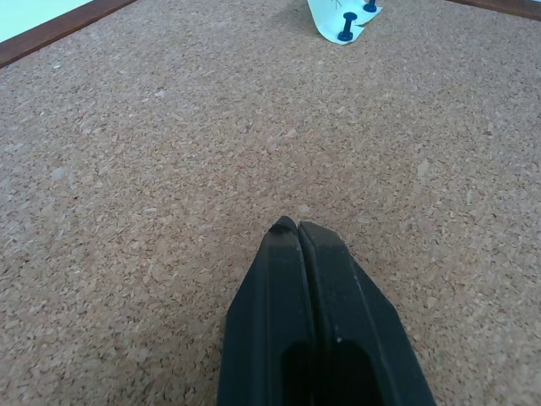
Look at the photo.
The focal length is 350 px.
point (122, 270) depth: 3.9 inches.
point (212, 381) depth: 3.3 inches.
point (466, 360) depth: 3.4 inches.
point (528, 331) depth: 3.5 inches.
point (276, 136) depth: 5.2 inches.
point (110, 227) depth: 4.3 inches.
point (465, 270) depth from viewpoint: 3.9 inches.
